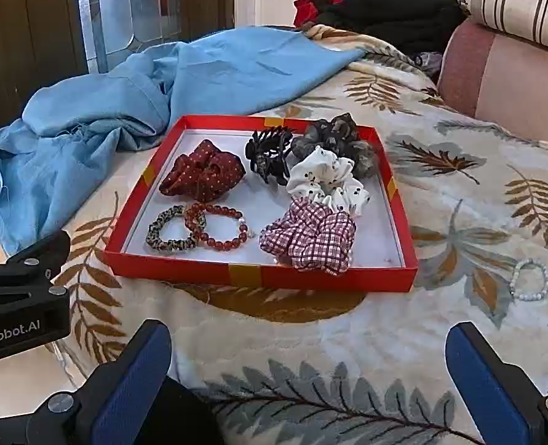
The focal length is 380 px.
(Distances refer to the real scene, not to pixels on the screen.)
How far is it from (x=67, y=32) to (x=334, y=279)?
1.032 m

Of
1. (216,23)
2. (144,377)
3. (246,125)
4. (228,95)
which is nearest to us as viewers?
(144,377)

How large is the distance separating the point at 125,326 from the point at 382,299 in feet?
0.709

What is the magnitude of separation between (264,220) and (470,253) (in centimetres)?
21.1

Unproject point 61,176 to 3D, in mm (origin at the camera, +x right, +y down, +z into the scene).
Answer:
(-245, -52, 385)

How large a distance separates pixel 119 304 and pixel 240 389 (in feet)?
0.430

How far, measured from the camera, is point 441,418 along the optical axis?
21.5cm

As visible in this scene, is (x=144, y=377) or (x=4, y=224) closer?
(x=144, y=377)

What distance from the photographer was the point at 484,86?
62.3 cm

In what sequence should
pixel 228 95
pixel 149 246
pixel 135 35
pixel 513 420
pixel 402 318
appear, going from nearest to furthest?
pixel 513 420 < pixel 402 318 < pixel 149 246 < pixel 228 95 < pixel 135 35

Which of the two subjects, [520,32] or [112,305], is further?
[520,32]

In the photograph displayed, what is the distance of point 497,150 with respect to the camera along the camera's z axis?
1.695ft

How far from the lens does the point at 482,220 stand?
14.98 inches

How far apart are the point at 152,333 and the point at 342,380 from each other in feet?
0.587

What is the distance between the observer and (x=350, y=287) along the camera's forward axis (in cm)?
30.3

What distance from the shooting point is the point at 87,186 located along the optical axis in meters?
0.401

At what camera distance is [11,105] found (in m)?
0.830

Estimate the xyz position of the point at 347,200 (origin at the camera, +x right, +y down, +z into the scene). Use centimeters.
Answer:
(6.9, -2.1, 35.1)

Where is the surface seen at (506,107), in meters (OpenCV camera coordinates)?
(0.444, -0.224, 0.607)

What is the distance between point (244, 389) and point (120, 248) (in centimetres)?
17.2

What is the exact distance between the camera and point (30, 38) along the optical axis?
78.1 cm

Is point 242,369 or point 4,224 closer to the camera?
point 242,369

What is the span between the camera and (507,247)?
35.1 cm
